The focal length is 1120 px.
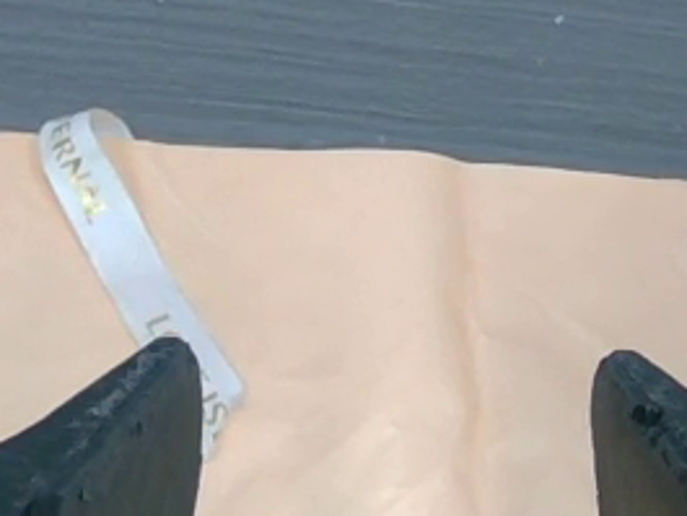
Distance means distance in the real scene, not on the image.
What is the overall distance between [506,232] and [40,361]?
193 millimetres

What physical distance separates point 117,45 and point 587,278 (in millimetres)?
226

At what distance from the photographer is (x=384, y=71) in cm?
50.1

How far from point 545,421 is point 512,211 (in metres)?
0.094

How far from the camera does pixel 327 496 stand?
16.13 inches

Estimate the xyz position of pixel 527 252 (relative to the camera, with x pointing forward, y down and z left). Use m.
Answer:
(0.464, -0.002, -0.077)

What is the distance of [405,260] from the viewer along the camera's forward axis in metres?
0.455

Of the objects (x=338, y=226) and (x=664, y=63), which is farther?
(x=664, y=63)

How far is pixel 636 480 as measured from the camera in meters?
0.117

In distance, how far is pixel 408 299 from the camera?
1.471ft

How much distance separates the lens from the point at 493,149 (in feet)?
1.597

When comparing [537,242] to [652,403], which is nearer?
[652,403]

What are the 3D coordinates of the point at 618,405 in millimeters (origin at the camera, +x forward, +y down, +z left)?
(127, 17, -32)

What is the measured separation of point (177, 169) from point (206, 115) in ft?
0.100

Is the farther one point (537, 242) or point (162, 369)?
point (537, 242)

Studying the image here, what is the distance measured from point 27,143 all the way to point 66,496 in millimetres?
392

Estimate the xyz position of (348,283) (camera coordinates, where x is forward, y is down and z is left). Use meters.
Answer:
(0.448, 0.010, -0.003)

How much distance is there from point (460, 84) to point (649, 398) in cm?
39.5

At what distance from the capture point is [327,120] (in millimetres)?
485

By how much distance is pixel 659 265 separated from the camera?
46.7 centimetres

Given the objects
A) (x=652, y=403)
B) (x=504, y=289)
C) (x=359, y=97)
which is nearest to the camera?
(x=652, y=403)

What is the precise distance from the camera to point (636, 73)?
0.514m

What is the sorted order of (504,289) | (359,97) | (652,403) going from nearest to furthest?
(652,403), (504,289), (359,97)
